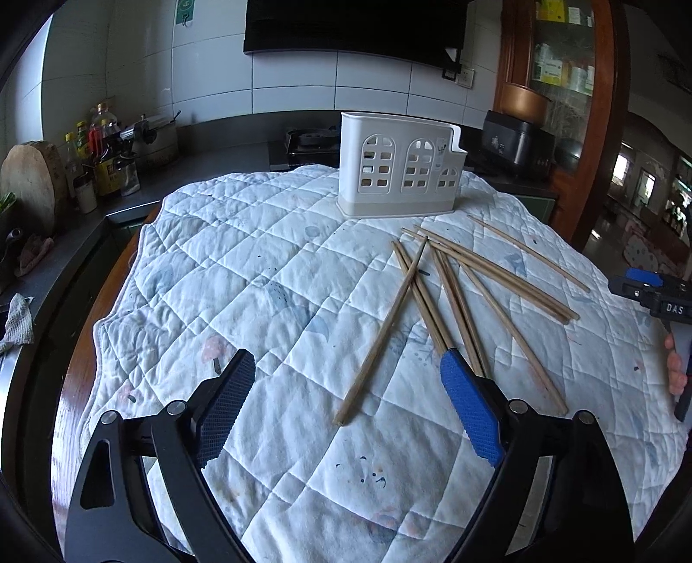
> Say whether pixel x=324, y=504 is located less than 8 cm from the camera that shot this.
No.
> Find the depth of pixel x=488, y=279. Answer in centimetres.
Maybe 28.2 cm.
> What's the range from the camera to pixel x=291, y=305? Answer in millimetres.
Pixel x=291, y=305 sits about 232 mm away.
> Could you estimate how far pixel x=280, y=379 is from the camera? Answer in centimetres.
Estimated at 17.6 cm.
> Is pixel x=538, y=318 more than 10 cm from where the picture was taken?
Yes.
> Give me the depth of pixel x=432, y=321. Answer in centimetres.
Close to 22.2 cm.
